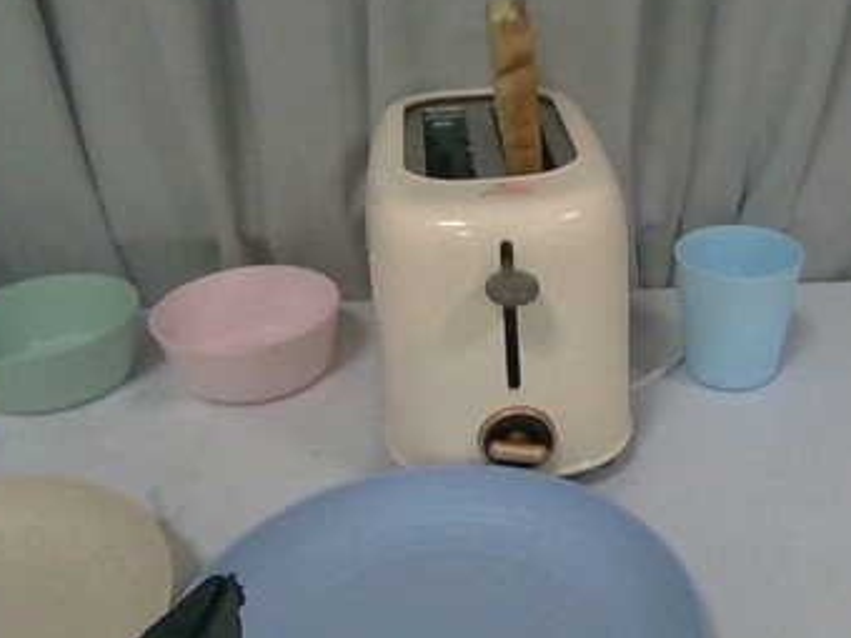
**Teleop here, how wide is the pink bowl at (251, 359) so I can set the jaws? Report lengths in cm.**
11.5 cm

